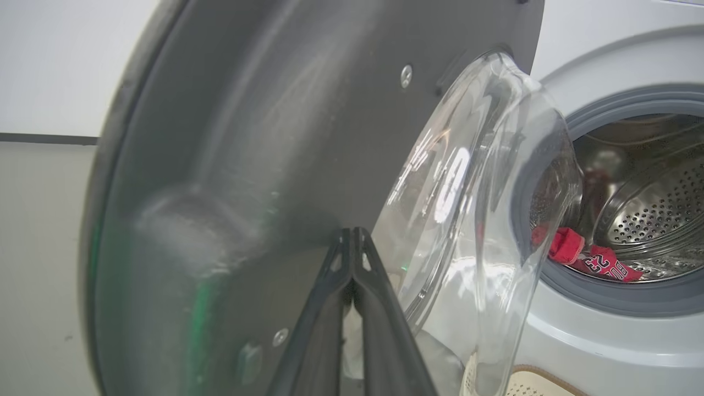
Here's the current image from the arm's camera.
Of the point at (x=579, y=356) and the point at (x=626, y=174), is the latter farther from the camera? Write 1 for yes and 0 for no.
1
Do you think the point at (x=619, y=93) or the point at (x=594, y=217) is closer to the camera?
The point at (x=619, y=93)
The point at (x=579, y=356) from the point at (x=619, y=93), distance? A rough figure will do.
17 inches
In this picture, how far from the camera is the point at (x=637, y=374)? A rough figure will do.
16 inches
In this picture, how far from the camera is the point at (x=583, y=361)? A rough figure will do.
18 inches
